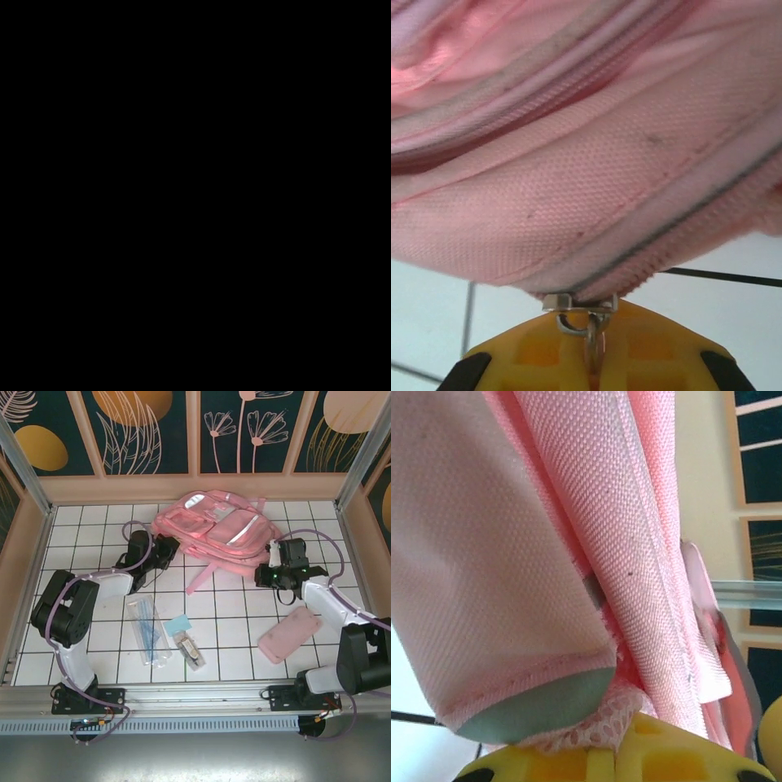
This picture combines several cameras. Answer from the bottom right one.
**Along the viewing direction, how far away is the point at (653, 595)? (Unit: cm)**
about 7.2 cm

**Camera-to-bag at (529, 525) range? (Unit: cm)**
about 6.3 cm

**Camera-to-point at (448, 413) range? (Unit: cm)**
about 5.7 cm

**I want to know how far the point at (532, 521) is from the camera. (Unit: cm)**
about 6.3 cm

**Looking at this photo, what's the depth of the point at (443, 439)? (Unit: cm)**
about 5.8 cm

**What's the z-distance of the point at (745, 454) from the camera? (Unit: cm)**
about 44.0 cm

